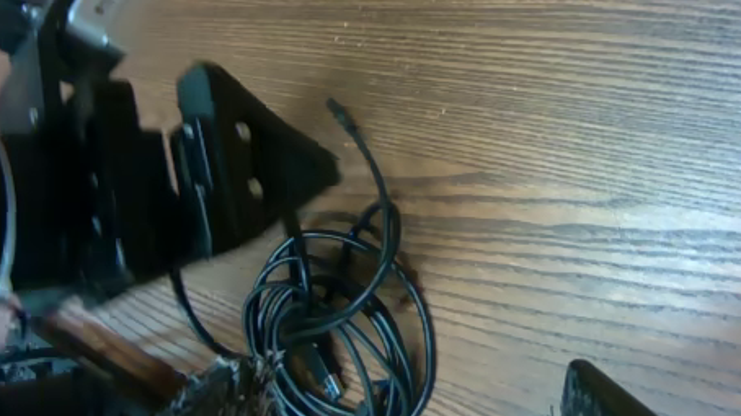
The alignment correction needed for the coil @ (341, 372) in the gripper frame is 0.05 m left and 0.16 m down.
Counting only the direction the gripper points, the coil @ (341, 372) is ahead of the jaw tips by 0.17 m.
